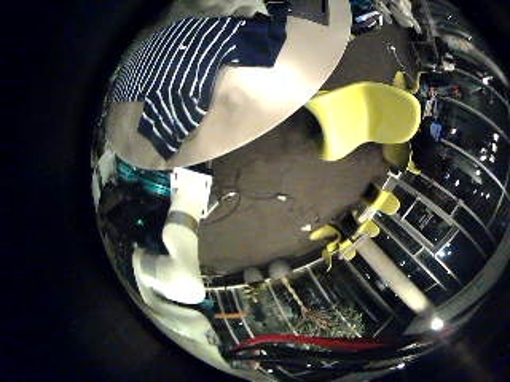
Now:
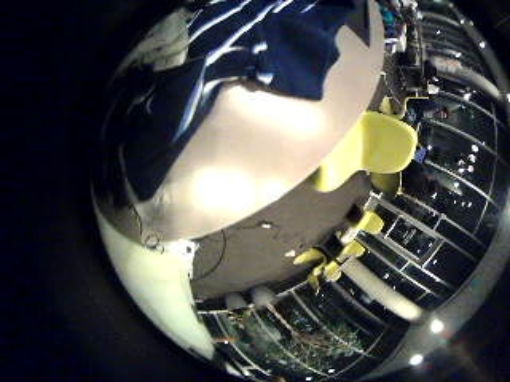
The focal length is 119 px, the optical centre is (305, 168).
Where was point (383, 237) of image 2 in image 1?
[399, 220]
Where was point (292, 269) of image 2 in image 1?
[308, 245]
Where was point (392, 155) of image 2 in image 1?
[397, 126]
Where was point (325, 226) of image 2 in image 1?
[341, 203]
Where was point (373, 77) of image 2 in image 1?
[338, 47]
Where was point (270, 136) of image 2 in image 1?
[254, 95]
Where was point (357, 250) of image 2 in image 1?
[372, 230]
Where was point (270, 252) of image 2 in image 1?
[286, 225]
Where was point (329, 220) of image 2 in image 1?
[344, 197]
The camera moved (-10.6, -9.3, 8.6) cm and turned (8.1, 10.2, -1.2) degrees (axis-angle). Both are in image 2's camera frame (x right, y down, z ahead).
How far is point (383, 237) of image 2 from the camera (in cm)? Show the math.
In image 1: (399, 220)
Lens distortion: too large to triangulate
Depth by eye ≈ 267.8 cm
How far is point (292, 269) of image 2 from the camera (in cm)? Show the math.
In image 1: (308, 245)
Lens distortion: too large to triangulate
Depth by eye ≈ 219.5 cm
